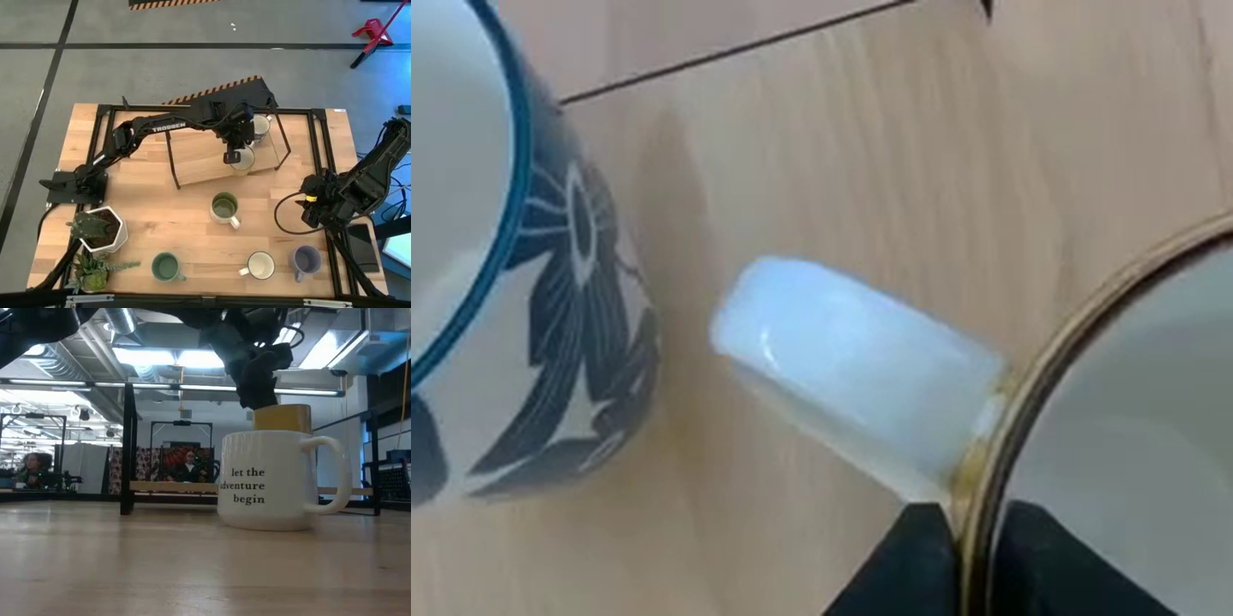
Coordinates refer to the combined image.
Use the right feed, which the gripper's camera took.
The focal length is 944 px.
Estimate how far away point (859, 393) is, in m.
0.11
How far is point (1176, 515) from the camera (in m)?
0.13
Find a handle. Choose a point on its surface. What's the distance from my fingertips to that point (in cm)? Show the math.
Where the fingertips would meet: at (966, 540), depth ~ 11.0 cm
Handle: at (844, 382), depth ~ 11.4 cm
Ahead = object depth - fingertip depth = 11.4 - 11.0 = 0.4 cm
Right of the fingertips ~ -1.4 cm
Down from the fingertips ~ -1.8 cm
Total distance = sqrt(ahead**2 + right**2 + down**2) = sqrt(0.4**2 + (-1.4)**2 + (-1.8)**2) = 2.3 cm
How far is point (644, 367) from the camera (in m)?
0.20
